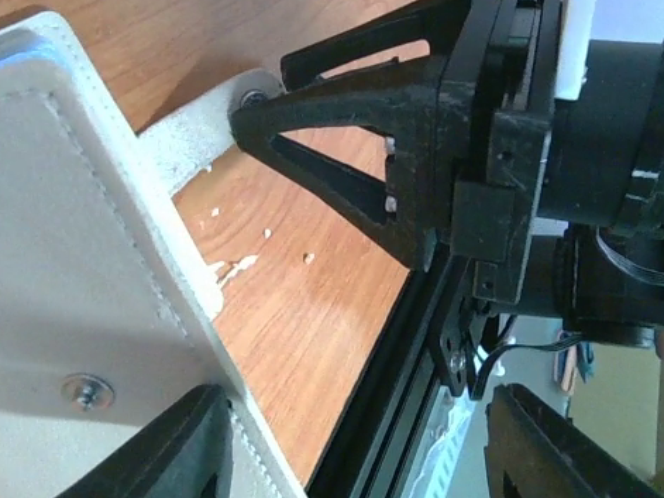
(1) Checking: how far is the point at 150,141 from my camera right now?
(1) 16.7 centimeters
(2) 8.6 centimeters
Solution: 1
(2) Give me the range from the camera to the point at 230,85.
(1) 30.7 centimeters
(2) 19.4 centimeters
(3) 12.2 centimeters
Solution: 2
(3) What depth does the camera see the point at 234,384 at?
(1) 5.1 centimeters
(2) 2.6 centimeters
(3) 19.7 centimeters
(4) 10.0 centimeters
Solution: 4
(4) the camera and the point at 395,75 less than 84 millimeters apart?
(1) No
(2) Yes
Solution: 1
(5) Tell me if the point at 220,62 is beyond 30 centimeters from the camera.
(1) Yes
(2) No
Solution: 2
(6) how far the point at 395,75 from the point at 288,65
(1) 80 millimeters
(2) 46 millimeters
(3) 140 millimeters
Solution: 1
